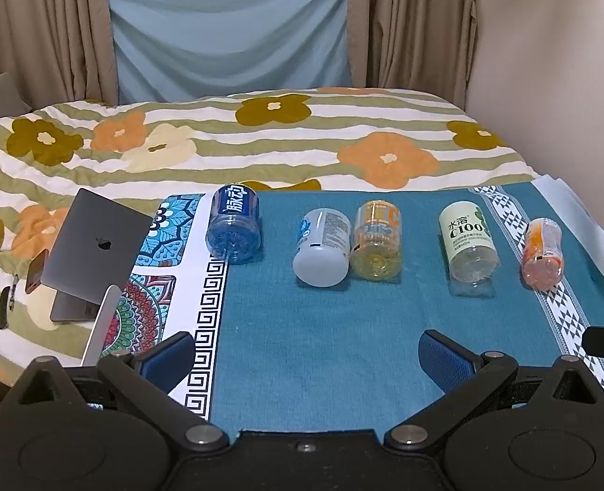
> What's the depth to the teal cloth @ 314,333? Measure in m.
0.352 m
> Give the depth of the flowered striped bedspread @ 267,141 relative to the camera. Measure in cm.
101.0 cm
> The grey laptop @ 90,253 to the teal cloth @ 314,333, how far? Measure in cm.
51.6 cm
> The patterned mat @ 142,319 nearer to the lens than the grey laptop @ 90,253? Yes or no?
yes
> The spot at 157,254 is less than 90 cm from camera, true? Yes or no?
yes
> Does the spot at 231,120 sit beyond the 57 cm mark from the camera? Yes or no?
yes
